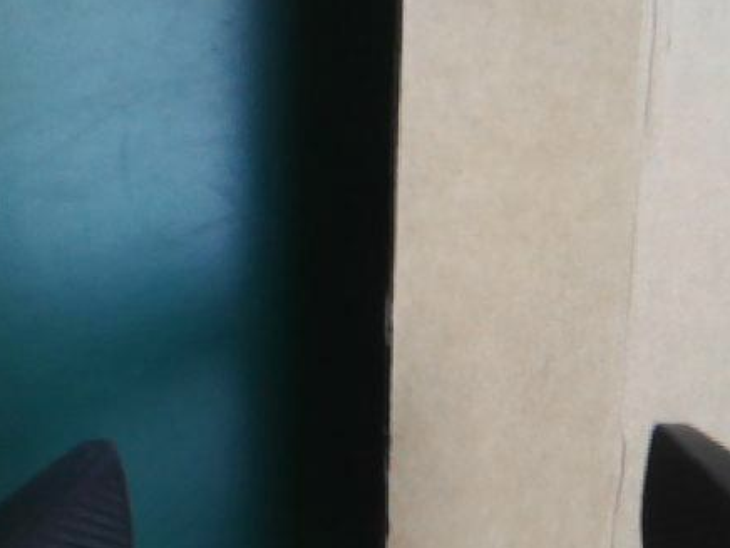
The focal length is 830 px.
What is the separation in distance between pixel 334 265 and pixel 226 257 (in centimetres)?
2.2

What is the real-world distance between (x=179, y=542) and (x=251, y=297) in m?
0.048

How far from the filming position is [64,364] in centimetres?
14.2

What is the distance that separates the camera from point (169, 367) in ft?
0.497

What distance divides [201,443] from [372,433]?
0.124ft

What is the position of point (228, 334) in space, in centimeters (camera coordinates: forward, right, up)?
(15.6, -2.6, -1.1)

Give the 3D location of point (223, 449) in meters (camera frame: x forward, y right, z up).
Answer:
(0.158, -0.027, -0.034)

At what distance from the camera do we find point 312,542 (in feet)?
0.570

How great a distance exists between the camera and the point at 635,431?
22.3cm

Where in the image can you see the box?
(519, 250)

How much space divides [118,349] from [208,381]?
1.8cm

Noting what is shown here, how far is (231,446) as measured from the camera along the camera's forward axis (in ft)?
0.523

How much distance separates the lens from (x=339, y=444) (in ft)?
0.564

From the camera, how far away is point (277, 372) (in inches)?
6.37

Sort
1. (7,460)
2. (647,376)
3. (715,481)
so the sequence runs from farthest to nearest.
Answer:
(647,376), (7,460), (715,481)

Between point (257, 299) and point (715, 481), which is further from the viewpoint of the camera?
point (257, 299)

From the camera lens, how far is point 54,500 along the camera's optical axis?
3.84 inches

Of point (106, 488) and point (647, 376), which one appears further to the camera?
point (647, 376)
